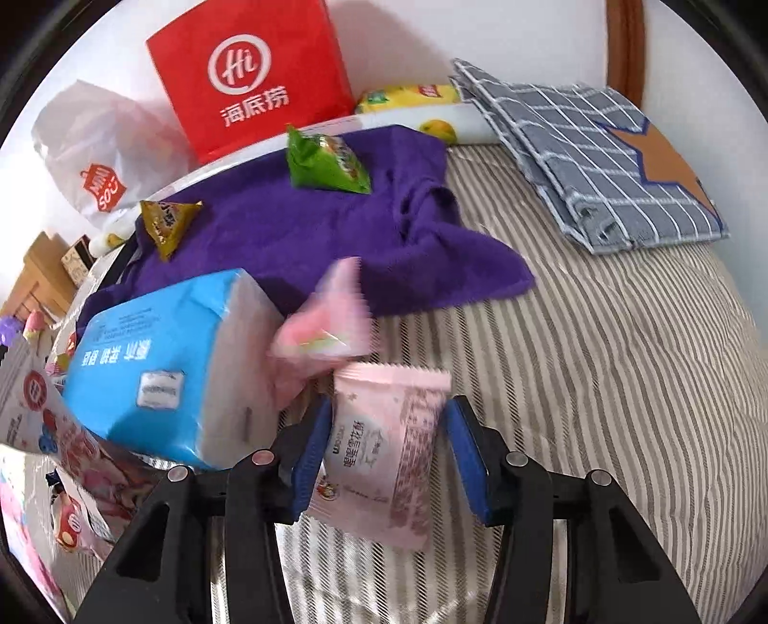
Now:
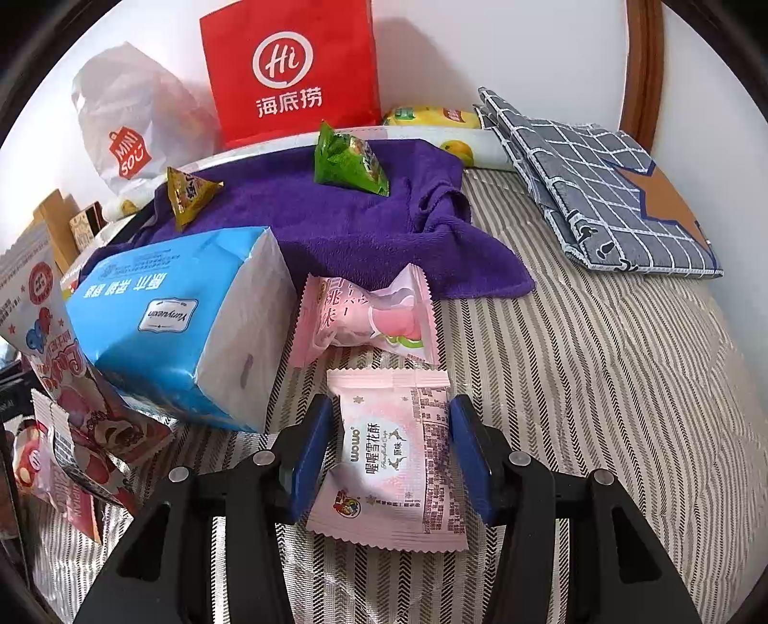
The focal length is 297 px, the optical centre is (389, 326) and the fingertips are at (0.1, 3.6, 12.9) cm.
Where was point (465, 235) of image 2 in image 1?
[454, 240]
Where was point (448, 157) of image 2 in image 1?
[428, 140]
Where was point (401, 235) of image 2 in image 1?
[384, 253]
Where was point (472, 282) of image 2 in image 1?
[467, 288]
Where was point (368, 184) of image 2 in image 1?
[347, 183]
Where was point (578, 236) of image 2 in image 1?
[577, 217]
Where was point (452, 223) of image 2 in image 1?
[438, 230]
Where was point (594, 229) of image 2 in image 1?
[593, 208]
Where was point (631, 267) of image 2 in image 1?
[636, 245]
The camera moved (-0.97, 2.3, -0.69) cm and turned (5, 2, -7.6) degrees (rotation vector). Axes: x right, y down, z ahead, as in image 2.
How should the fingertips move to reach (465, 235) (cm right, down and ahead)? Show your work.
In image 1: (454, 240)
Lens distortion: small
Corrected for the turn = (454, 240) rotated by (-5, -2, 7.6) degrees = (451, 276)
Parallax in y = 276 - 235 = 41 px
Pixels from centre = 276 - 326 = -50 px
Depth = (focal length * move down - pixels from centre * move ahead) / parallax = (297 * 2.3 - (-50) * (-0.69)) / 41 = (683.1 - 34.5) / 41 = 648.6 / 41 = 15.8 cm
Right of the camera: about 4.3 cm
Down from the camera: about -5.1 cm
From the fingertips = (right, down, depth) - fingertips = (4.3, -5.1, 15.8) - (0.1, 3.6, 12.9) = (4.2, -8.7, 2.9) cm
Is that point where the fingertips would close? no
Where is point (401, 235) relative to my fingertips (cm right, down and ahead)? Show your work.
In image 1: (384, 253)
Lens distortion: small
Corrected for the turn = (384, 253) rotated by (-5, -2, 7.6) degrees = (382, 279)
Parallax in y = 279 - 235 = 44 px
Pixels from centre = 279 - 326 = -47 px
Depth = (focal length * move down - pixels from centre * move ahead) / parallax = (297 * 2.3 - (-47) * (-0.69)) / 44 = (683.1 - 32.43) / 44 = 650.67 / 44 = 14.8 cm
Right of the camera: about 0.6 cm
Down from the camera: about -4.7 cm
From the fingertips = (right, down, depth) - fingertips = (0.6, -4.7, 14.8) - (0.1, 3.6, 12.9) = (0.5, -8.3, 1.9) cm
Is that point where the fingertips would close? no
